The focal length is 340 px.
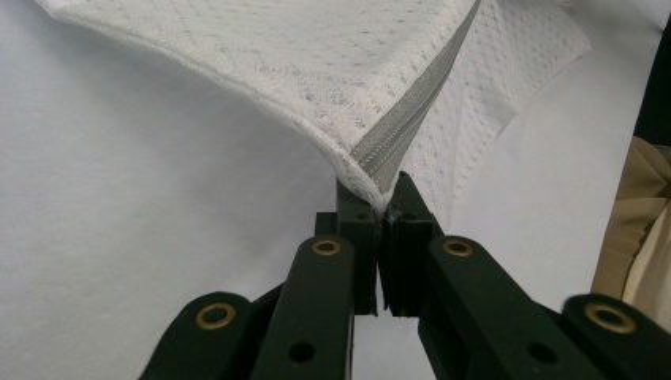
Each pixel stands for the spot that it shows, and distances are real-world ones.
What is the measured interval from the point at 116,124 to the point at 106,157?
0.041ft

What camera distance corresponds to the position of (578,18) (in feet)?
0.86

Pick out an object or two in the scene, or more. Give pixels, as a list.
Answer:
- grey zipper (410, 111)

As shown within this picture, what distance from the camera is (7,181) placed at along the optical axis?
10.1cm

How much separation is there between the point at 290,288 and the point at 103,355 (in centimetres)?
7.2

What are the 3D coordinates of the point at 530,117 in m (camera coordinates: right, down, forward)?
(0.118, -0.044, 0.206)

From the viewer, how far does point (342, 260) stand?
0.07m

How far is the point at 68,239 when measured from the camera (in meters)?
0.10

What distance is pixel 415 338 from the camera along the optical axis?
0.443 feet

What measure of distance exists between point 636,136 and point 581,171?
10.9 centimetres

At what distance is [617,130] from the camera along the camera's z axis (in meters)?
0.24

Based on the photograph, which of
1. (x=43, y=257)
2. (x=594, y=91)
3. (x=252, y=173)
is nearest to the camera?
(x=43, y=257)

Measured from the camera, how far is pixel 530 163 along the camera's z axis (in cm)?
19.4

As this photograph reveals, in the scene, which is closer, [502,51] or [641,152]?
[502,51]

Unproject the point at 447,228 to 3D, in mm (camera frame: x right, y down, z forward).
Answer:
(50, 17, 155)

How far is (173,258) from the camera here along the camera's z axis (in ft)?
0.36

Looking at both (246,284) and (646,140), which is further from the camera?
(646,140)

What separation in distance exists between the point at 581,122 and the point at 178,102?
0.24 meters
